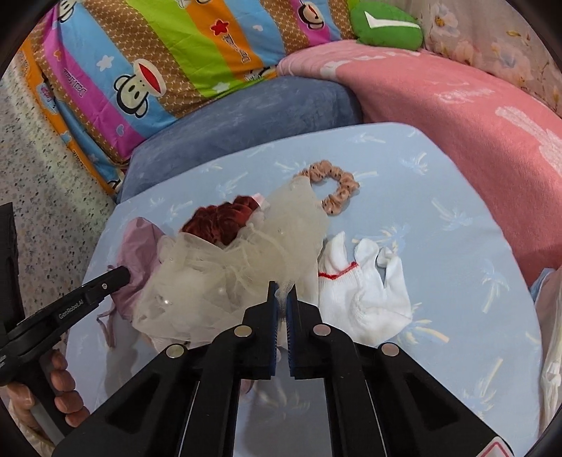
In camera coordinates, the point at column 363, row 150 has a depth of 27 centimeters.
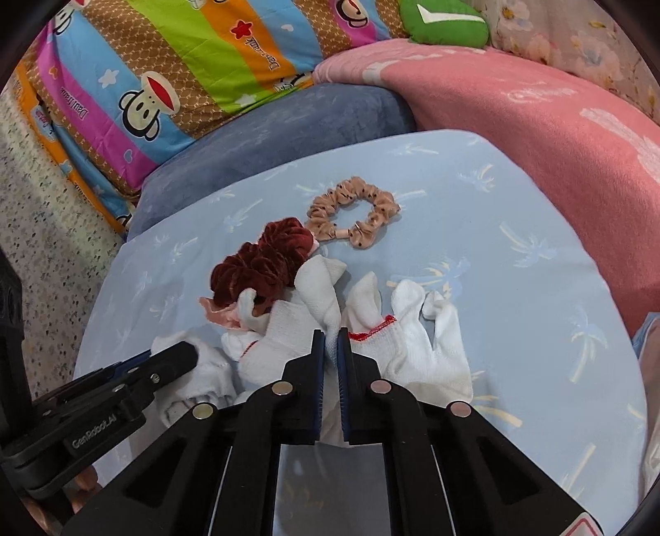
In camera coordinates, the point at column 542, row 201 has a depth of 17 centimeters.
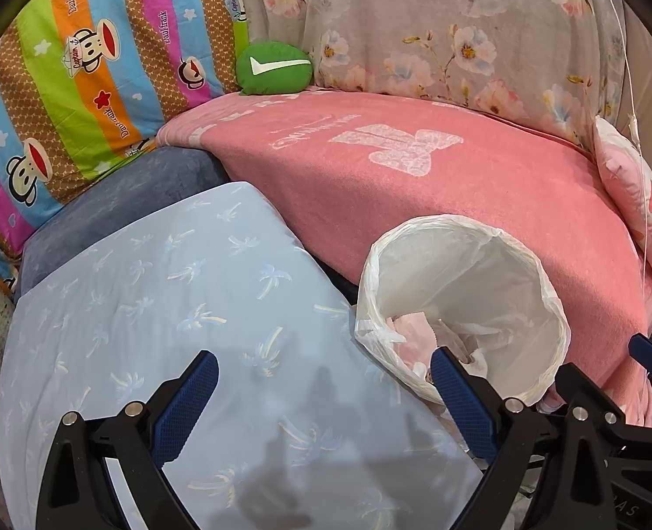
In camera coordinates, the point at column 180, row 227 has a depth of 40 centimeters.
